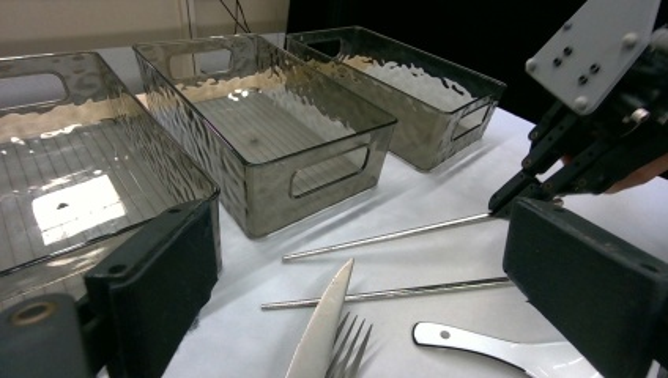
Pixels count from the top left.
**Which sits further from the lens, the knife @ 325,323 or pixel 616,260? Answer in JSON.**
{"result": "knife @ 325,323"}

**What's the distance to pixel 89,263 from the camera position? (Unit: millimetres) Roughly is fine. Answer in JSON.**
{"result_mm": 168}

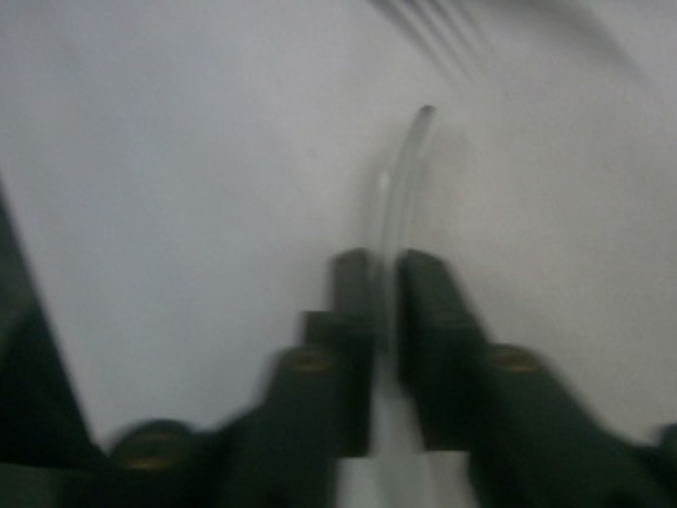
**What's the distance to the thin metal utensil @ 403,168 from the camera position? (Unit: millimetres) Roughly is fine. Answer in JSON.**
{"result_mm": 127}

